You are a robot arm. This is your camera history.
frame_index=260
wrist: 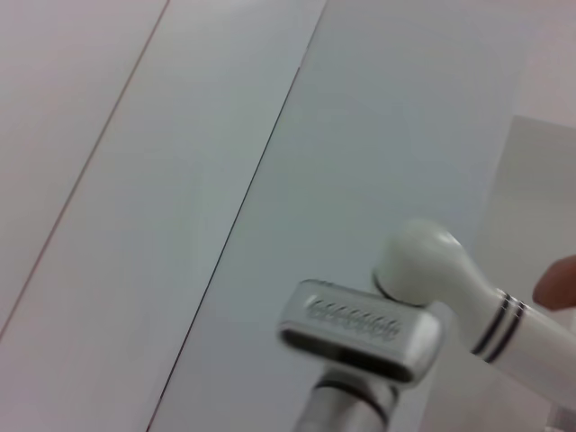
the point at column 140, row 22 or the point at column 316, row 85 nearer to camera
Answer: the point at column 140, row 22
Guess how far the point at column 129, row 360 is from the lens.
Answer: 30.5 inches
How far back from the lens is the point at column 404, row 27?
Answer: 42.3 inches
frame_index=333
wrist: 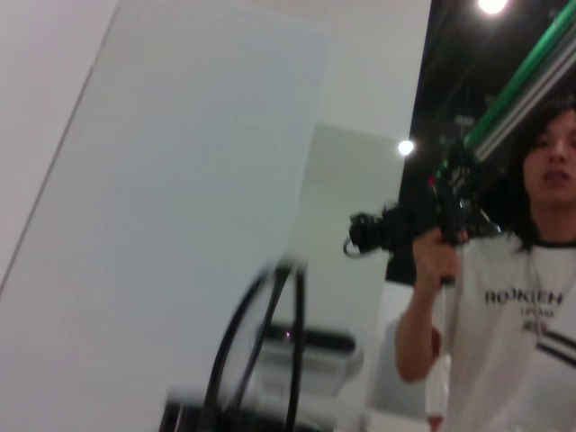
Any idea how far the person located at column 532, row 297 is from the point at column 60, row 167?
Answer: 34.6 inches
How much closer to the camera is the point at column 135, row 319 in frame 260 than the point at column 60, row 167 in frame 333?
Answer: 5.3 inches
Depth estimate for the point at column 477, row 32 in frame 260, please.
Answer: 41.3 inches
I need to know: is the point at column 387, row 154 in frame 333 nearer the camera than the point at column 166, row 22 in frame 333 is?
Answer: no
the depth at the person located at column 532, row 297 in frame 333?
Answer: 41.4 inches
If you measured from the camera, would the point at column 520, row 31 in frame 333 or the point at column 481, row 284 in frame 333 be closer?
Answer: the point at column 481, row 284 in frame 333
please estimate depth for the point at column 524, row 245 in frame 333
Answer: 43.6 inches
